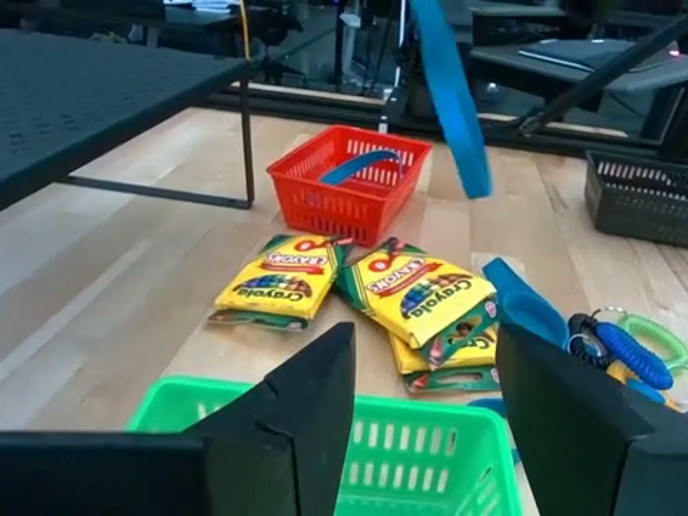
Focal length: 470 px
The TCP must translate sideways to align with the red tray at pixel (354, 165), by 4cm left.
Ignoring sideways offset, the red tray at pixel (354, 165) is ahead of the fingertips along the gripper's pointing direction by 38cm.
